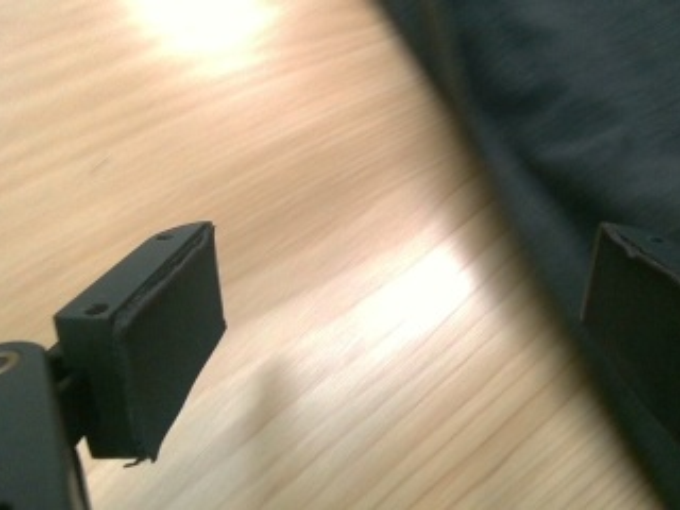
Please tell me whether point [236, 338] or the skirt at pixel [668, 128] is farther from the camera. The skirt at pixel [668, 128] is more distant.
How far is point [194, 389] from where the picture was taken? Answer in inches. About 5.1 inches from the camera.
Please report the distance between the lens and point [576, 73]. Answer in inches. Somewhere near 6.8 inches.
